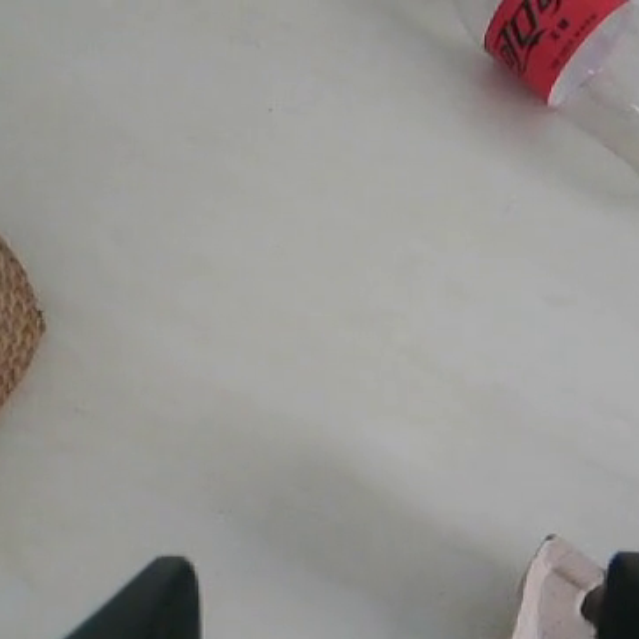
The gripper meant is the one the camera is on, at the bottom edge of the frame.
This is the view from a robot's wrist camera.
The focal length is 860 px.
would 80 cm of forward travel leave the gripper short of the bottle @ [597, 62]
No
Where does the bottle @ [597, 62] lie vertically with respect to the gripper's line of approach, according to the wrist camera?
The end-effector-frame vertical offset from the gripper line to the bottle @ [597, 62] comes out to 7.2 cm up.
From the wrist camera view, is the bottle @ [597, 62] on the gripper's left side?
No
